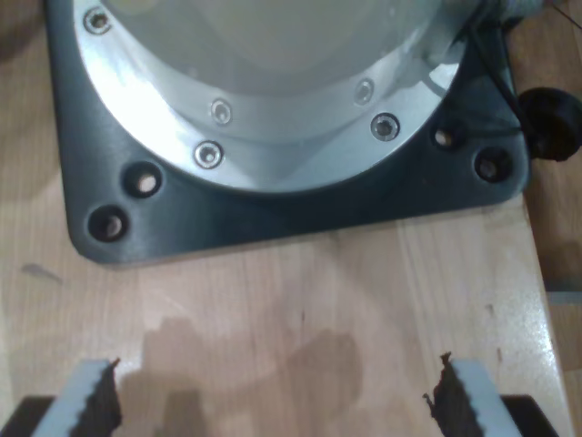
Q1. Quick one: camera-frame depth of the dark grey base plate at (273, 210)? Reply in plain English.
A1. Looks like 17.4 cm.

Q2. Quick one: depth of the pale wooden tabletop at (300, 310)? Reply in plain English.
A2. Looks like 17.6 cm.

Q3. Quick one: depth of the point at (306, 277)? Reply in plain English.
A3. Looks like 17.7 cm.

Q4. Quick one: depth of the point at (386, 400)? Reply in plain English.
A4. Looks like 17.4 cm.

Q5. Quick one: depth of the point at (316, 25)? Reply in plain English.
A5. Looks like 11.2 cm.

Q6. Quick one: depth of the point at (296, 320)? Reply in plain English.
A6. Looks like 17.6 cm.

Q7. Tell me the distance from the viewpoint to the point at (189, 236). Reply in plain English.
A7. About 17.3 cm from the camera.

